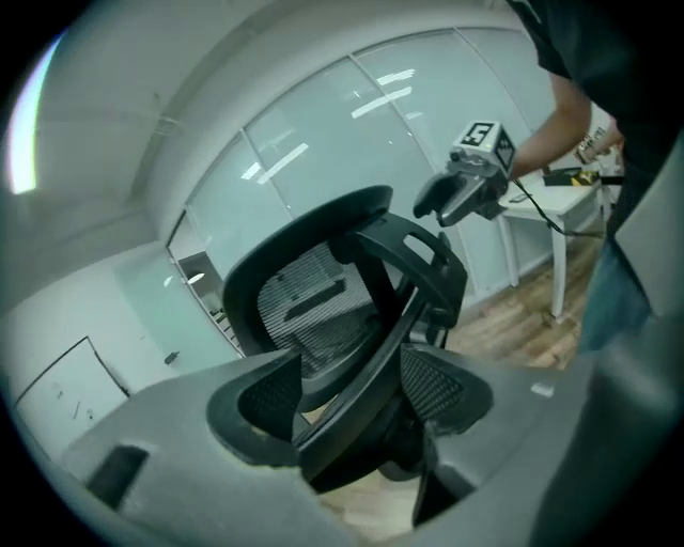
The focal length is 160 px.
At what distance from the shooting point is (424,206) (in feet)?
0.796

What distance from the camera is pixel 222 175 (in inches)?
46.12

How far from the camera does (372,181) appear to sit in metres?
1.033

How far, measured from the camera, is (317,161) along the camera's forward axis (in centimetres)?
103.9

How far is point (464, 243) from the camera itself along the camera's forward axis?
108.0 centimetres

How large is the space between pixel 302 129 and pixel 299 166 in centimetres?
29.3

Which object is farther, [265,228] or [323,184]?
[265,228]

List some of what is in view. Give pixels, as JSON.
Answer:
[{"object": "black frame bar", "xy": [369, 375]}]

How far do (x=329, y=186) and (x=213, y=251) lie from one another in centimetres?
144.3

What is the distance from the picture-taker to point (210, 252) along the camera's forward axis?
148.7cm

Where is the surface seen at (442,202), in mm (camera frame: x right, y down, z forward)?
(170, -121, 243)

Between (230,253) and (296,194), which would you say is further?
(230,253)

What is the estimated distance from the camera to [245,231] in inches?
52.22

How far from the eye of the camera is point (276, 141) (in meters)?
1.016

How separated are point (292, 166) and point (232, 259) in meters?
1.086

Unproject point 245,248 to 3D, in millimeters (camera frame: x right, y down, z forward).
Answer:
(-954, -222, 1389)

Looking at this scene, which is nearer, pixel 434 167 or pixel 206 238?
pixel 434 167

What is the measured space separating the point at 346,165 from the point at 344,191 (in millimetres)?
194
